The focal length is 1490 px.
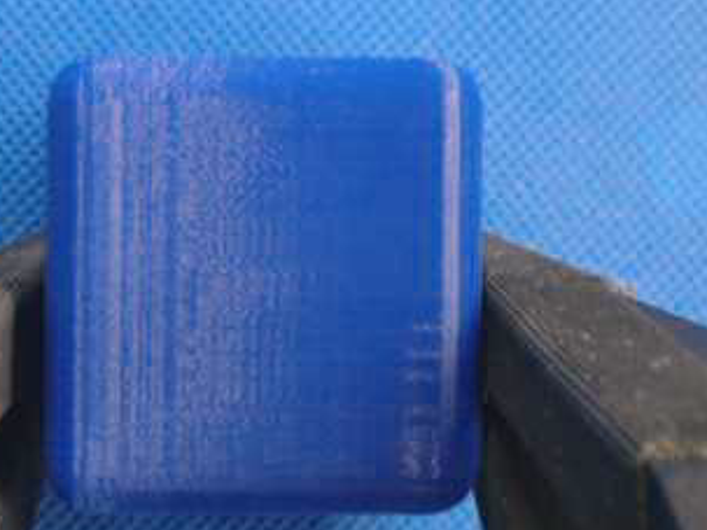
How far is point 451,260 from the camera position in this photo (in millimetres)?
132

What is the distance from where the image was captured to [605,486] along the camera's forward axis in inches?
4.05

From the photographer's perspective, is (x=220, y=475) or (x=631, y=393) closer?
(x=631, y=393)

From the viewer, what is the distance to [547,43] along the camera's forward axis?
0.18 metres

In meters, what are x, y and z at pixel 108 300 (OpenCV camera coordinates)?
(-0.021, 0.003, 0.129)

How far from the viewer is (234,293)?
130mm

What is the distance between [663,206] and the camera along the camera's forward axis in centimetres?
18.7

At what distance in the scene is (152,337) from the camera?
0.13 m

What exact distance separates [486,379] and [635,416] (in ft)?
0.12

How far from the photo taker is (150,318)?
0.13 meters

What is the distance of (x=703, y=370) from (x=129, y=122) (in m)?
0.05

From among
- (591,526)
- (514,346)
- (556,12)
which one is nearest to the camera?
(591,526)

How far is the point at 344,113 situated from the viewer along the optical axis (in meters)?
0.13

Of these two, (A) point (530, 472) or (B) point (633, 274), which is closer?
(A) point (530, 472)

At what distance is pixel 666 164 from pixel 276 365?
0.247 ft

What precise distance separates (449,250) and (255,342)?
19 mm

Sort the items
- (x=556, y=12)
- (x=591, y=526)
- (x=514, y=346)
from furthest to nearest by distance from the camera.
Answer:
(x=556, y=12)
(x=514, y=346)
(x=591, y=526)

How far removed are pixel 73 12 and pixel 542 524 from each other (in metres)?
0.08

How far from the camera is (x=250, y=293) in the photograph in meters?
0.13

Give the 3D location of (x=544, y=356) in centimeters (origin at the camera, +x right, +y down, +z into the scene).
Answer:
(1.5, 0.7, 11.9)

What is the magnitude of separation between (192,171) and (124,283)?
1.2 centimetres

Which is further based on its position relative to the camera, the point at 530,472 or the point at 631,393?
the point at 530,472

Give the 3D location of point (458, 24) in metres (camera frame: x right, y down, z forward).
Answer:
(0.013, -0.029, 0.182)
